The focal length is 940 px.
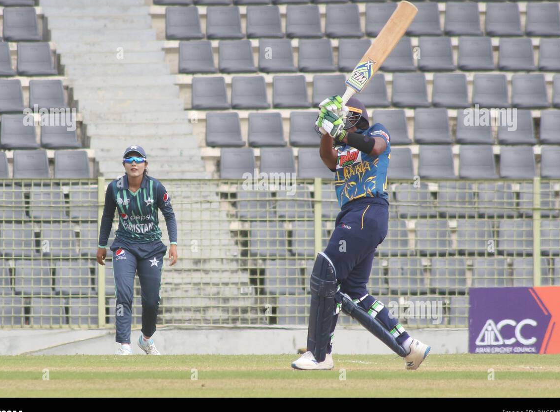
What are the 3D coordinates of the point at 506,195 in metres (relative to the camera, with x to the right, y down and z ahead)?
(2.84, -0.13, 11.86)

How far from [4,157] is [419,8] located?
772 cm

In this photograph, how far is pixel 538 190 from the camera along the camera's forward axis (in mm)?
11569

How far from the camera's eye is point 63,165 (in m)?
14.1

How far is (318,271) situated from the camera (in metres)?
6.71

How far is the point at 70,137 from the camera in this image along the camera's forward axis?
14.8m

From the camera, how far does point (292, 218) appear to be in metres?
11.7

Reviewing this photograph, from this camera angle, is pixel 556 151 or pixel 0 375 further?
pixel 556 151

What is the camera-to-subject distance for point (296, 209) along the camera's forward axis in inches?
461

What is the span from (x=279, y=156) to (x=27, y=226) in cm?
427

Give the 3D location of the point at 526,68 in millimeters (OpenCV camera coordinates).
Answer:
(4258, -2380, 16330)

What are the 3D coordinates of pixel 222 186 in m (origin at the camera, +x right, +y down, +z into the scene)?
(-0.71, -0.24, 11.56)

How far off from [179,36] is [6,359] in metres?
9.11

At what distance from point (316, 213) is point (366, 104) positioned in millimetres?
4342

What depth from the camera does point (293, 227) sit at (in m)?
11.7

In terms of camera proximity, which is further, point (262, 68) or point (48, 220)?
point (262, 68)

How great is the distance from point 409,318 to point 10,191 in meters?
5.15

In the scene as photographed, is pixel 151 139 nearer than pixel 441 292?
No

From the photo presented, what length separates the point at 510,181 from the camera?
11.4 meters

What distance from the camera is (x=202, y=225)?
11.8m

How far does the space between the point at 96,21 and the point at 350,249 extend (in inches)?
452

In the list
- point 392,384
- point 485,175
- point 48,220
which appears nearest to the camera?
point 392,384

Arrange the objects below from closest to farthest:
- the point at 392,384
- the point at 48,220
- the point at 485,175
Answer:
the point at 392,384 → the point at 48,220 → the point at 485,175
